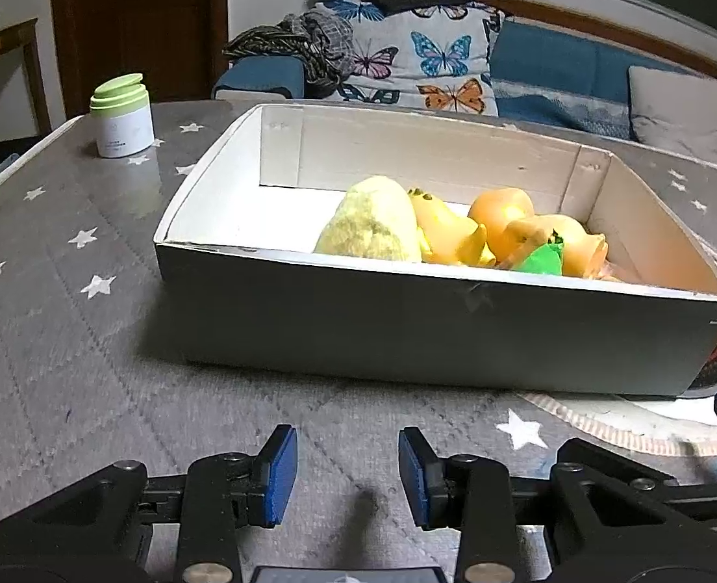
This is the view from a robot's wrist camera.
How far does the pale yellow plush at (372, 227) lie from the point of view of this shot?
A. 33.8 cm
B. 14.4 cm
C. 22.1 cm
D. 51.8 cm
C.
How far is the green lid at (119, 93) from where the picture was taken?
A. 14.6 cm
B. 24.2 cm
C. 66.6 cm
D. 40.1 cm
D.
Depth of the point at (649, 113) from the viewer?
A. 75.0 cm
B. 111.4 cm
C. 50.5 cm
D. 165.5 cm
D.
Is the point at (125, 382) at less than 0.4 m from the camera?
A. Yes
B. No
A.
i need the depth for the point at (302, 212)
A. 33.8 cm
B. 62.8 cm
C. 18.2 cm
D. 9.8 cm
A.
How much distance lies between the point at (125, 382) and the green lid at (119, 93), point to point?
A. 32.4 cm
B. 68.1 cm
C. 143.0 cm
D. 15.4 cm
A.
